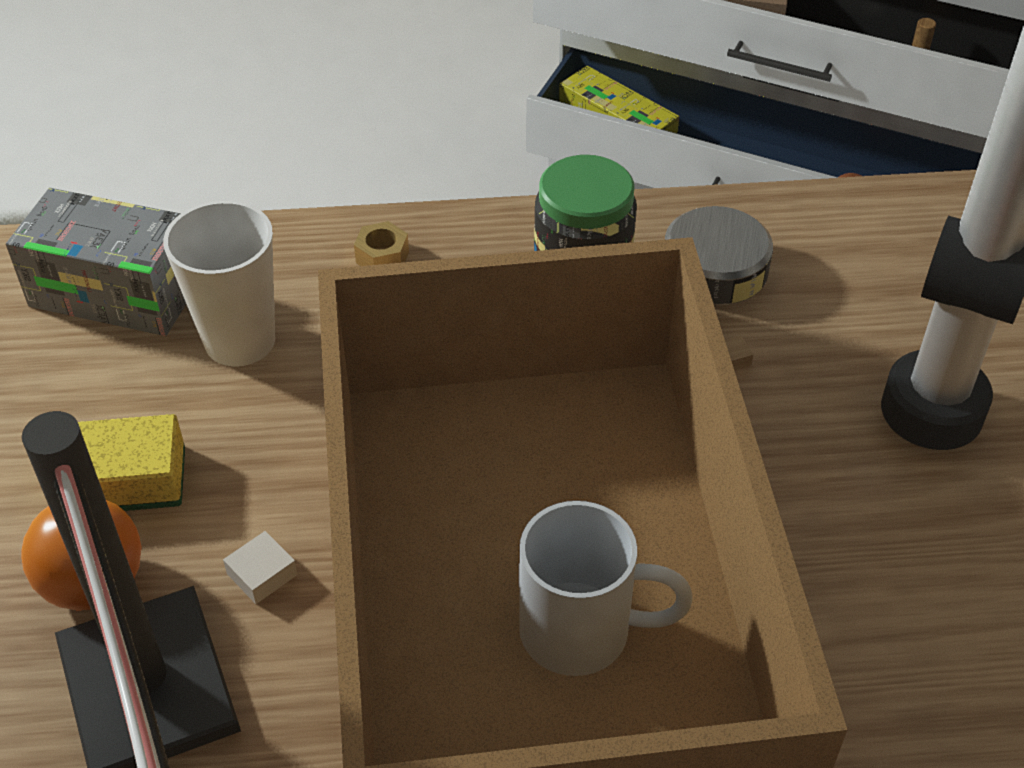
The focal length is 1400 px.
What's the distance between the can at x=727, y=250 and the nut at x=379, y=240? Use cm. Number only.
28.0

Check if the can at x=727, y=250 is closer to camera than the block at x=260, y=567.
no

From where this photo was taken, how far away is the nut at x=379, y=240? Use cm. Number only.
114.0

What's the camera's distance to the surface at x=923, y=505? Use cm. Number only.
97.1

